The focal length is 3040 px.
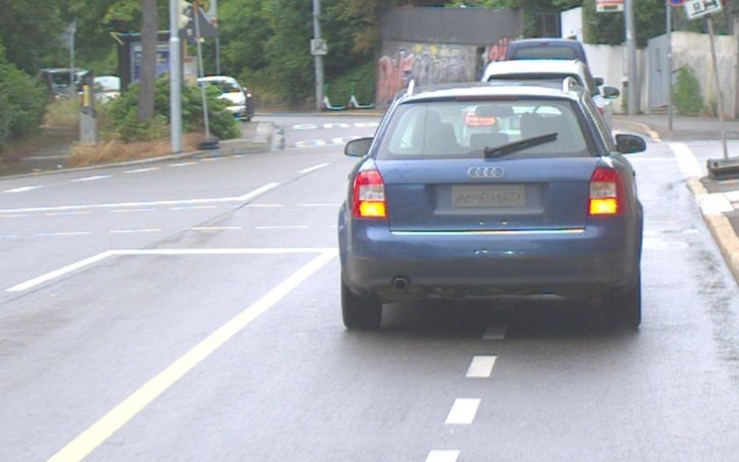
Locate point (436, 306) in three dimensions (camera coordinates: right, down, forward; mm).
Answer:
(362, 408, 16565)

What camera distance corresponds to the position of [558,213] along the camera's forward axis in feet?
53.3

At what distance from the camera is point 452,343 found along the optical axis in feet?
55.6

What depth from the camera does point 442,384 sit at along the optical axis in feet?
49.8

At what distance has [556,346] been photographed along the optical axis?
16.8m

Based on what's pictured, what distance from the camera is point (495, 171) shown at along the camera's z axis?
16373 millimetres

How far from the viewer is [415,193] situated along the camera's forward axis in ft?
53.6

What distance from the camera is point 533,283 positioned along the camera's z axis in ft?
53.5

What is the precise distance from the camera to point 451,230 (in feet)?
53.7

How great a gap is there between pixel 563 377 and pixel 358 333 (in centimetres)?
287

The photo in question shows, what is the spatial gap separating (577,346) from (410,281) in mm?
1128

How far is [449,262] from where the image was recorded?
16.3 metres

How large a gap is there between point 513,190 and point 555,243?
36 cm

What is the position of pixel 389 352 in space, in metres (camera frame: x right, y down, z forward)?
(0.11, 0.66, 16.57)

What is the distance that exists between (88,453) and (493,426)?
2.07m

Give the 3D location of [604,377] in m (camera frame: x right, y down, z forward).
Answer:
(1.18, 0.73, 15.32)

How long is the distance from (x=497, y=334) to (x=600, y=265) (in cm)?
114
